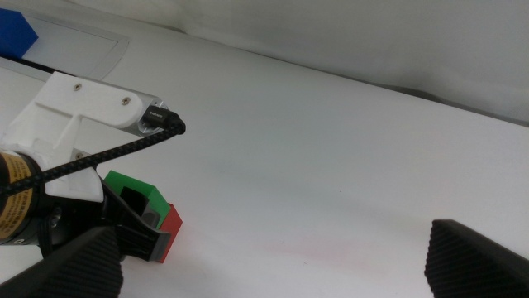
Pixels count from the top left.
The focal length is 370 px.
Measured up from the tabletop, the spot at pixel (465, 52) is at 7.2 cm.
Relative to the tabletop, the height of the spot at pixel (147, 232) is 15.3 cm.
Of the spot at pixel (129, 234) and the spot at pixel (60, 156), the spot at pixel (60, 156) is higher.
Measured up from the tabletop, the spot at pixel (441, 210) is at 0.0 cm.
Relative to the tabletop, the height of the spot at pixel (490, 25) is 11.6 cm.
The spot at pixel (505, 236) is 0.0 cm above the tabletop.
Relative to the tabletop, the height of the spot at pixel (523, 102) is 1.5 cm.
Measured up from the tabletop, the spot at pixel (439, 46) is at 7.3 cm.
